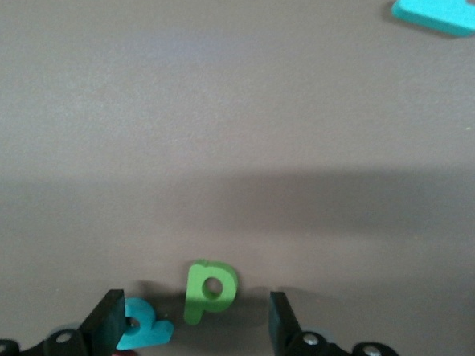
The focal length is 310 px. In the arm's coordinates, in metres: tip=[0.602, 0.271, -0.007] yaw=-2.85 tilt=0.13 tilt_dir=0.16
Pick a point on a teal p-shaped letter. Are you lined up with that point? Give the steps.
Teal p-shaped letter: at (144, 325)
Going straight down, the gripper lands at: (199, 303)
Error right in the picture ≈ -0.028 m
Error up in the picture ≈ -0.009 m
Picture right, in the arm's axes = (cos(yaw), sin(yaw)) = (cos(-2.85), sin(-2.85)) = (-0.958, -0.287)
Picture up, in the arm's axes = (-sin(yaw), cos(yaw)) = (0.287, -0.958)
Move = error right × picture right + error up × picture up = -0.028 × (-0.958, -0.287) + (-0.009) × (0.287, -0.958) = (0.024, 0.017) m
Goal = tip + move = (0.602, 0.271) + (0.024, 0.017) = (0.626, 0.288) m
Length of the move = √(0.024² + 0.017²) = 0.029 m
Lined up (within 0.02 m)? 0.029 ≥ 0.02, so no
